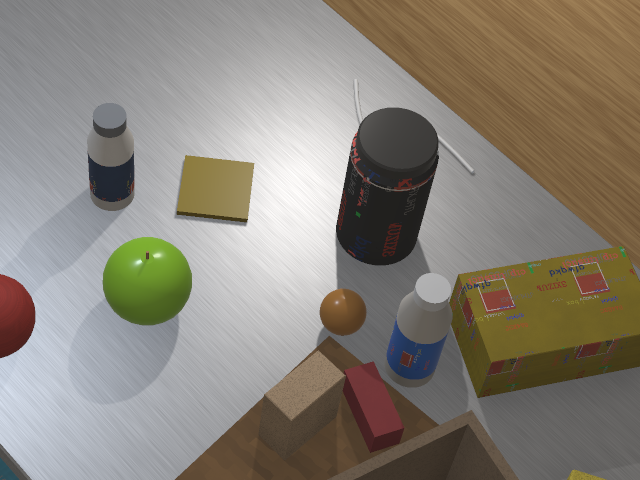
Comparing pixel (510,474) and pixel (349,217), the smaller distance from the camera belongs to pixel (510,474).
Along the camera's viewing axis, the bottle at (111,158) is 4.2 feet out.
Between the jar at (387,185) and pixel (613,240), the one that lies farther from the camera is pixel (613,240).
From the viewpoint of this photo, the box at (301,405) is 3.8 feet away.
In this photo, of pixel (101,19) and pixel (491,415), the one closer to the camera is pixel (491,415).
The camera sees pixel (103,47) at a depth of 4.8 feet.
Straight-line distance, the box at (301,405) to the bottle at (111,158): 1.0 feet.
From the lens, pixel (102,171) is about 4.3 feet away.
